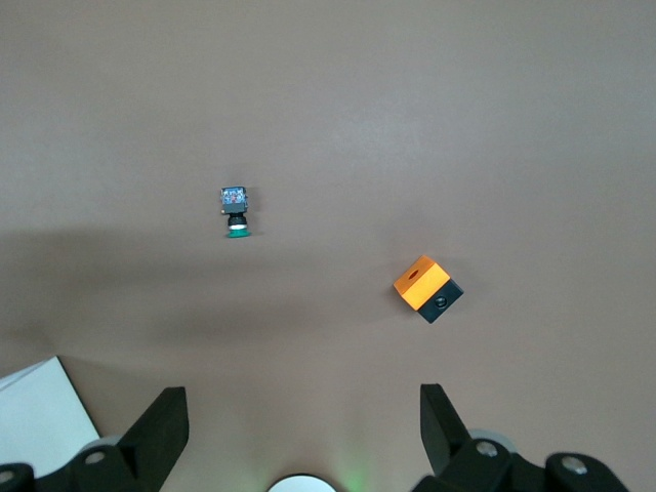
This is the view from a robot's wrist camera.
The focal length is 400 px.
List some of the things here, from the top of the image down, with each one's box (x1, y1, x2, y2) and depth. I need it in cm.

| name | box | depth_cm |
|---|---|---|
| orange and black block | [394, 255, 463, 323] | 59.5 |
| white box | [0, 357, 98, 478] | 59.5 |

